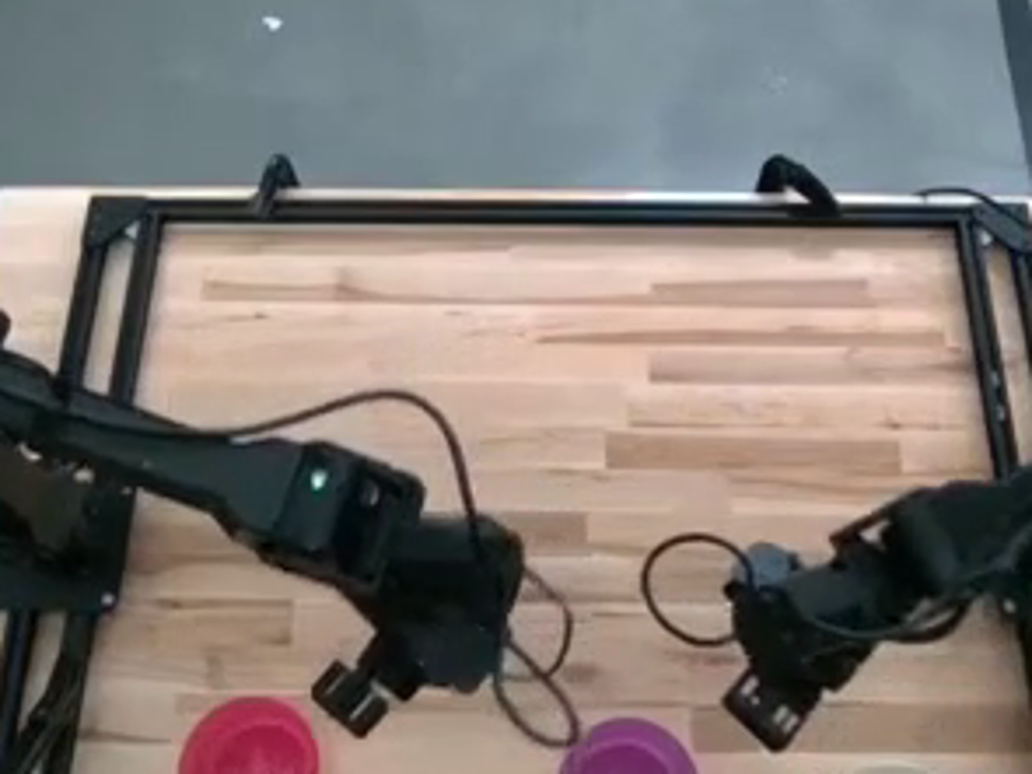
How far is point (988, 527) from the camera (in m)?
0.70
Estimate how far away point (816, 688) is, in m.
0.83
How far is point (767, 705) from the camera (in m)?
0.80
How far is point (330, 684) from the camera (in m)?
0.78
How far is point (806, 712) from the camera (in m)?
0.81
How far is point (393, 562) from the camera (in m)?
0.69
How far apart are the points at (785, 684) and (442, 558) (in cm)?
30.2
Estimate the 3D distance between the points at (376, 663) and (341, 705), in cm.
3.8
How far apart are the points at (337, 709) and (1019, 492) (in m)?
0.47
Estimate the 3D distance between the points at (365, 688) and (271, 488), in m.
0.19
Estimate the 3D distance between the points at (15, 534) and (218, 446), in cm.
33.0
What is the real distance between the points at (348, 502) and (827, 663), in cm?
38.3
